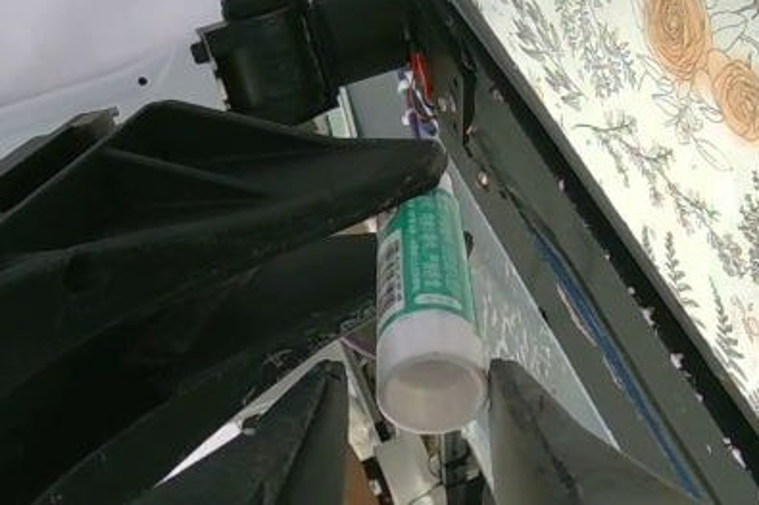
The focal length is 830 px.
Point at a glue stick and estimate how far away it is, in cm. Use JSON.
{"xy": [429, 346], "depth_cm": 14.4}
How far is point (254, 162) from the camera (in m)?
0.20
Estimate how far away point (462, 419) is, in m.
0.15
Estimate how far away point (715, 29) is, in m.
0.28
